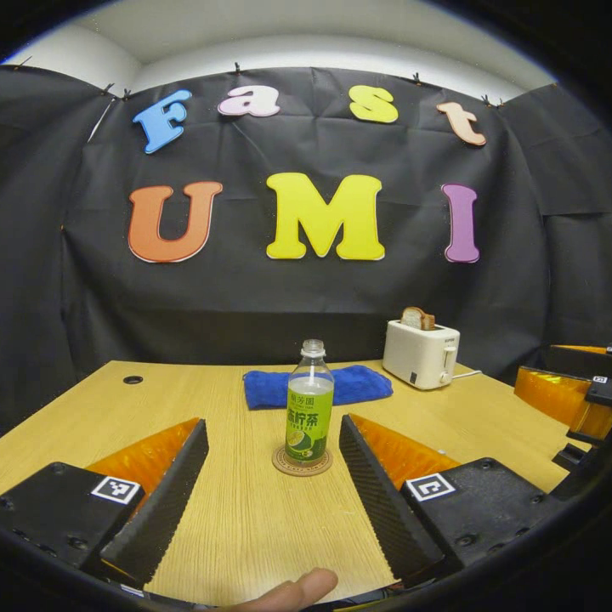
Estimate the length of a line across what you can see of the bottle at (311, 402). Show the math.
True size ≈ 5.3 cm
Endpoints: (287, 401), (332, 403)
Apparent size = sqrt((332 - 287)^2 + (403 - 401)^2) = 45 px
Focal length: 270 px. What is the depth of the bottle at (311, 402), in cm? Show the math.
Distance from the camera = focal length * true size / apparent size = 270 * 5.3 / 45 = 31.8 cm
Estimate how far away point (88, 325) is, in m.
0.723
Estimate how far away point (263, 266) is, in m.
0.707
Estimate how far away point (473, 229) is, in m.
0.665
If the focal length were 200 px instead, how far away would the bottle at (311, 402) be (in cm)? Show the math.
Distance from the camera = focal length * true size / apparent size = 200 * 5.3 / 45 = 23.6 cm
